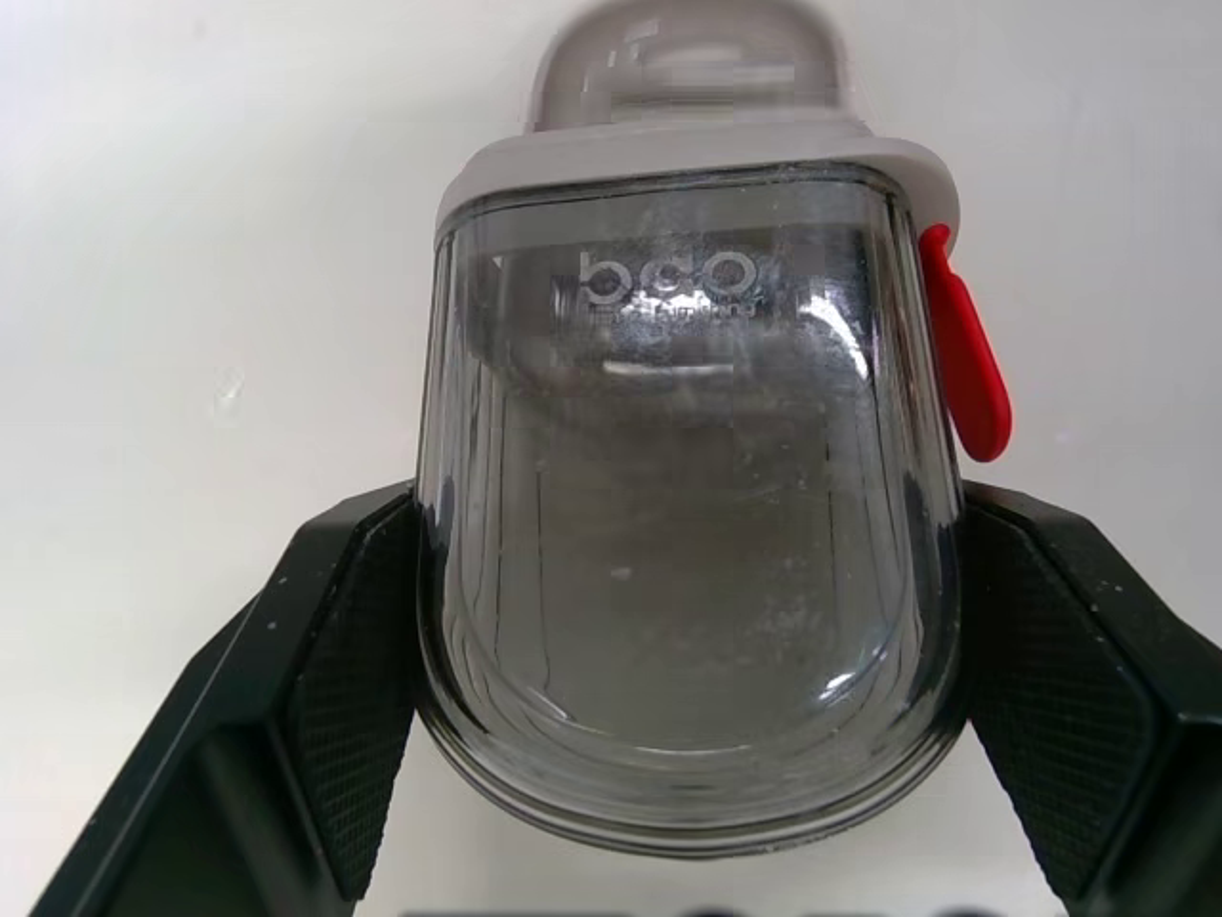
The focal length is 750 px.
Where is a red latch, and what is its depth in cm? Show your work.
Pixel: (967, 362)
Edges: (922, 233), (996, 456)
Apparent size = sqrt((996 - 922)**2 + (456 - 233)**2) = 235 px
True size ~ 3.1 cm
Depth = focal length * true size / apparent size = 750 * 3.1 / 235 = 9.9 cm
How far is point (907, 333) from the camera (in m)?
0.09
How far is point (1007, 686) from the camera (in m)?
0.08
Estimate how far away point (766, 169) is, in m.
0.09
